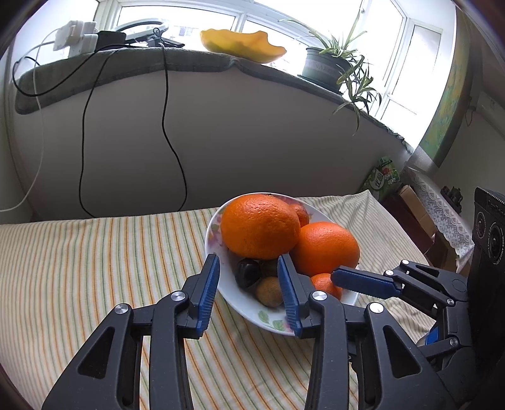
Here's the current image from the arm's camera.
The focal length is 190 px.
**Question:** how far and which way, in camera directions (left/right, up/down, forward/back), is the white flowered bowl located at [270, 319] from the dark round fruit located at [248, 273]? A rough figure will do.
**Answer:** right 2 centimeters, down 3 centimeters, back 2 centimeters

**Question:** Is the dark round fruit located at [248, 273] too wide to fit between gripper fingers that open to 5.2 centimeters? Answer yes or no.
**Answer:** no

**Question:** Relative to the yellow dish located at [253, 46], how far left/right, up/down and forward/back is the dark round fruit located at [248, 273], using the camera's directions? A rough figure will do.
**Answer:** left 1 centimeter, down 35 centimeters, back 10 centimeters

